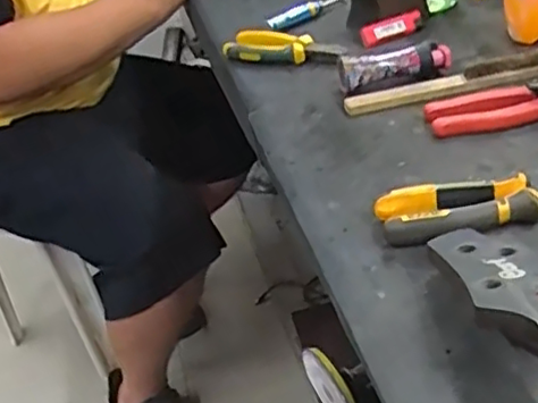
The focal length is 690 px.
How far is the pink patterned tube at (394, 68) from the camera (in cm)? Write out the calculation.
Edge pixels: (339, 77), (451, 57)
Physical size across the view: about 12.2 cm
Size in pixels = sqrt((451 - 339)^2 + (77 - 57)^2) = 114 px
Distance from the camera = focal length * physical size / size in pixels = 690 * 12.2 / 114 = 73.8 cm
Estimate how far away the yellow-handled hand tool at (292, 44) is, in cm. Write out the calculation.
Edge pixels: (223, 44), (347, 51)
Physical size across the view: about 14.8 cm
Size in pixels = sqrt((347 - 223)^2 + (51 - 44)^2) = 124 px
Distance from the camera = focal length * physical size / size in pixels = 690 * 14.8 / 124 = 82.4 cm
